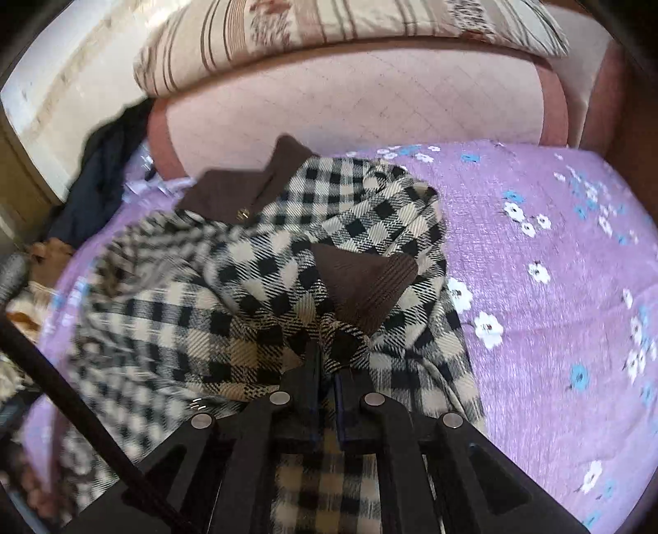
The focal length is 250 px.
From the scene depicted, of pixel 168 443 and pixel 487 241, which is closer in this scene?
pixel 168 443

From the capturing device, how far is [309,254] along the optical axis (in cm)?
14.3

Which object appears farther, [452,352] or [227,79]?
[227,79]

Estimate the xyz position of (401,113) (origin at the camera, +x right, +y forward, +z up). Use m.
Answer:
(0.118, 0.313, 0.260)

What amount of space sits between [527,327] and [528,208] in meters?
0.142

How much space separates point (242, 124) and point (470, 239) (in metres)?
0.373

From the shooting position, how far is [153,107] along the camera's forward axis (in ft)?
1.117

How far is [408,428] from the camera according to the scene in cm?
6.3

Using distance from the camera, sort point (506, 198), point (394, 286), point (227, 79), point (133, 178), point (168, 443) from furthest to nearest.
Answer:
1. point (133, 178)
2. point (227, 79)
3. point (506, 198)
4. point (394, 286)
5. point (168, 443)

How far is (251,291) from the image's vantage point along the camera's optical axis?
13.7cm

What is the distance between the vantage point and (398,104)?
0.997 ft

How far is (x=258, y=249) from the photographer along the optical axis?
14.4cm

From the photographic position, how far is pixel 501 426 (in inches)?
4.52

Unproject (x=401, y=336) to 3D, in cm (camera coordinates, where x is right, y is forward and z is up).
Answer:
(4.3, 13.4, -3.1)

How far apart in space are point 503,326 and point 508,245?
0.266ft

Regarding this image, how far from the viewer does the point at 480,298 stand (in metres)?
0.167

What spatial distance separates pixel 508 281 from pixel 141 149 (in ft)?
2.514

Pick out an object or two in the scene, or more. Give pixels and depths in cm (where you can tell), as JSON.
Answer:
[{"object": "padded headboard", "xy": [350, 107], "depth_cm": 31.6}, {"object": "checked coat", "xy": [263, 288], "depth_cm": 13.6}, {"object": "purple sheet", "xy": [555, 288]}]
